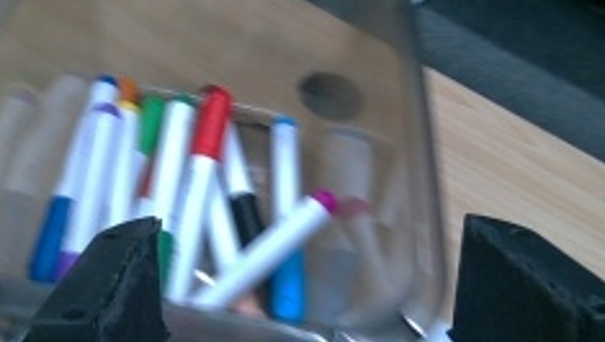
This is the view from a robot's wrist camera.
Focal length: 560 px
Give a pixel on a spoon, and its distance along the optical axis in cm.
not found
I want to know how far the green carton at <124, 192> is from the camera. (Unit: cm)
no green carton in view
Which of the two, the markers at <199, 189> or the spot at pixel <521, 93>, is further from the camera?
the spot at pixel <521, 93>
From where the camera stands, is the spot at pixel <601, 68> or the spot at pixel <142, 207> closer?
the spot at pixel <142, 207>
